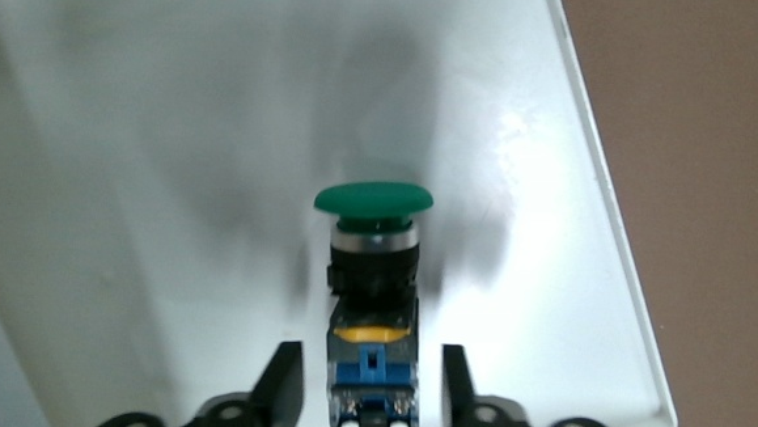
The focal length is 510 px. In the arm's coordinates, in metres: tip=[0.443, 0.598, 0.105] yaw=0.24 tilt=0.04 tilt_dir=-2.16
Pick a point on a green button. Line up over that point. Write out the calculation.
Green button: pixel (373, 280)
Going straight down, the gripper lands at: (378, 352)
Error right in the picture ≈ -0.002 m
Error up in the picture ≈ 0.024 m
Picture right, in the arm's axes = (cos(yaw), sin(yaw)) = (cos(0.24), sin(0.24)) = (0.971, 0.238)
Picture up, in the arm's axes = (-sin(yaw), cos(yaw)) = (-0.238, 0.971)
Move = error right * picture right + error up * picture up = -0.002 * (0.971, 0.238) + 0.024 * (-0.238, 0.971) = (-0.008, 0.023) m
Goal = tip + move = (0.443, 0.598) + (-0.008, 0.023) = (0.435, 0.621) m
Length of the move = sqrt((-0.008)^2 + 0.023^2) = 0.024 m
Lined up before the move (within 0.02 m)? 0.024 >= 0.02, so no
